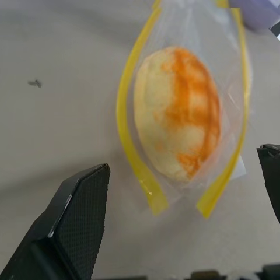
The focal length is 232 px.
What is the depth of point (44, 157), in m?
0.136
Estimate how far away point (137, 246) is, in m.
0.135
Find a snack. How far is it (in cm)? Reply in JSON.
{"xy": [177, 117], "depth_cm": 14.0}
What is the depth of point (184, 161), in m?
0.149
